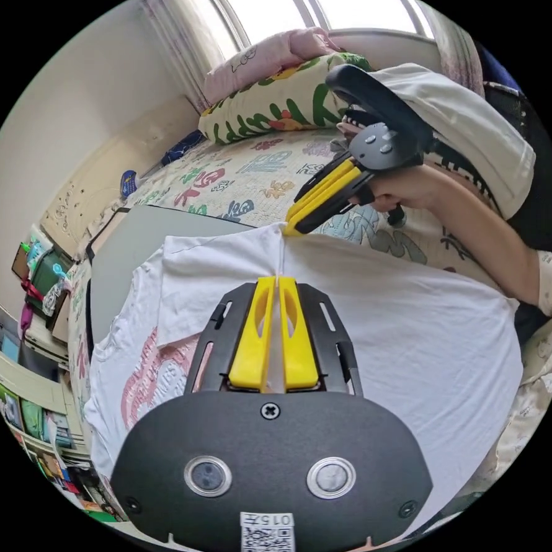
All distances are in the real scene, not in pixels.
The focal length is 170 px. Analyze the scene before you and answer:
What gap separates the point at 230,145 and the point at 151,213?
64.8cm

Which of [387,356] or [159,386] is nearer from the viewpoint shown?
[387,356]

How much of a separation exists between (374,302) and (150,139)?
8.032ft

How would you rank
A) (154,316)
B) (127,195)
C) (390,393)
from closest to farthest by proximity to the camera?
(390,393) < (154,316) < (127,195)

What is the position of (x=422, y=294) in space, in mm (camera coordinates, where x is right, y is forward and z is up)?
(181, 169, -23)

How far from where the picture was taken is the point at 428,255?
0.205 m

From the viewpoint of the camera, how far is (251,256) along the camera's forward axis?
0.287 metres

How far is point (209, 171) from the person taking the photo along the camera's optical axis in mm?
665

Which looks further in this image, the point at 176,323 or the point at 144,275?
the point at 144,275

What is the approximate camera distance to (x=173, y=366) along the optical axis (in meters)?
0.233

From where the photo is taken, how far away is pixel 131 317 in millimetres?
326

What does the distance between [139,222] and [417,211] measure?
1.006 metres

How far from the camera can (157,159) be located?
4.706 ft

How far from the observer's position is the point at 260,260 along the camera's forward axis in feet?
0.907

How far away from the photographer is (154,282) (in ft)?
1.168

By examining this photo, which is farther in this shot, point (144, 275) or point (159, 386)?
point (144, 275)

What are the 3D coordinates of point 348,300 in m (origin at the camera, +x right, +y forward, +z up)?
(0.090, 0.205, -0.031)

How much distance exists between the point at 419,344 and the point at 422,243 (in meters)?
0.166

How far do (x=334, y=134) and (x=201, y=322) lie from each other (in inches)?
30.97

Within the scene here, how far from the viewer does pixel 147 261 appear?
40.5 cm

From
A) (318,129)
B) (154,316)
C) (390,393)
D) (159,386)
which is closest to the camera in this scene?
(390,393)

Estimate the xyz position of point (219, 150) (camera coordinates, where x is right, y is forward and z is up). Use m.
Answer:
(-0.352, 0.892, 0.785)

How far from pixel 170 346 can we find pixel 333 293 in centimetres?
27.7
